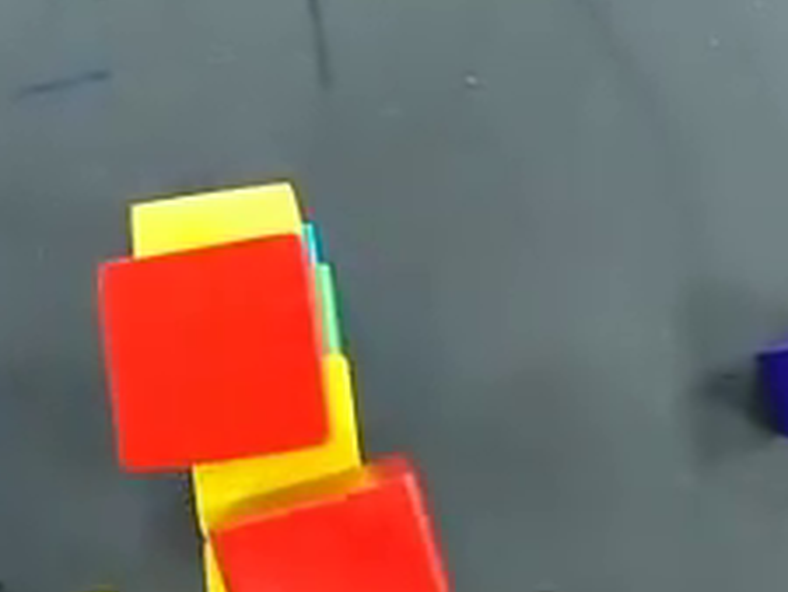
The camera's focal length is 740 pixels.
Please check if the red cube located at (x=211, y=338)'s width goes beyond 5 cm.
no
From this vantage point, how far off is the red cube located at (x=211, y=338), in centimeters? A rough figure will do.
~10 cm
